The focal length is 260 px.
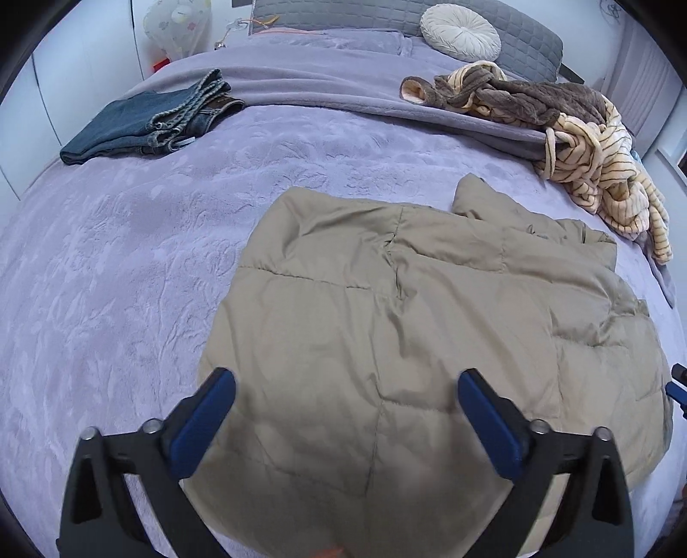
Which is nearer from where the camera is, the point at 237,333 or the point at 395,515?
the point at 395,515

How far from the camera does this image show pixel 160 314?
17.2cm

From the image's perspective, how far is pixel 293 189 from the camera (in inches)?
7.84

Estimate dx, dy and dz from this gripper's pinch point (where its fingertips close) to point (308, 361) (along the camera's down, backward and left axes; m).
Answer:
(0.002, -0.008, 0.020)

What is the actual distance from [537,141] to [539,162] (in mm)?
82

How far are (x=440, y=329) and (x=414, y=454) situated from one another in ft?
0.23

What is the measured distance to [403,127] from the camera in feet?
1.19

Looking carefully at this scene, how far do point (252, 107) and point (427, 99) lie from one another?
30.9 cm

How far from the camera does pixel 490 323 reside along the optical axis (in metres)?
0.14

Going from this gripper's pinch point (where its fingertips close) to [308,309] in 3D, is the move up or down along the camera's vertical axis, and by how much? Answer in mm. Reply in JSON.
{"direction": "up", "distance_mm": 25}

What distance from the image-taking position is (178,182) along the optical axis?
0.785ft

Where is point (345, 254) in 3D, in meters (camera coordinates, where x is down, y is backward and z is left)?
(-0.026, -0.178, 0.001)

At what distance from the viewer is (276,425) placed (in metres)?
0.12

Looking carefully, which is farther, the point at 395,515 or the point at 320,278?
the point at 320,278

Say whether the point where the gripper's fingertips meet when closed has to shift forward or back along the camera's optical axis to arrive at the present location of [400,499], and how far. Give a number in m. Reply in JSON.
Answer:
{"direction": "back", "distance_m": 0.029}

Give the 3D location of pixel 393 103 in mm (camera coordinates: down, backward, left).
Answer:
(-310, -348, -77)

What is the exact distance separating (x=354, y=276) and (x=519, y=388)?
0.12 meters

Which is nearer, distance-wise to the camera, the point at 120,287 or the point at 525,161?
the point at 120,287

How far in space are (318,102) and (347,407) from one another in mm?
450

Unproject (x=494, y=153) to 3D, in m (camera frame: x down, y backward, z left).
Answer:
(-0.255, -0.381, -0.271)

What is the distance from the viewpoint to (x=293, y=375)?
5.30 inches

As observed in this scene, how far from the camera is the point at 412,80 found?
38.9 cm

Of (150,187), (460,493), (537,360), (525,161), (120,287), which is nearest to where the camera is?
(460,493)

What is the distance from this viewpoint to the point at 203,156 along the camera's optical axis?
10.77 inches

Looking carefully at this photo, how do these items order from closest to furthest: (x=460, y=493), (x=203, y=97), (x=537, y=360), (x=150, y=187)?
(x=460, y=493) < (x=537, y=360) < (x=150, y=187) < (x=203, y=97)

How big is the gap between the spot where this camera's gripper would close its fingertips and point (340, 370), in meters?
0.009

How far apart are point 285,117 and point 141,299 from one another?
0.33 m
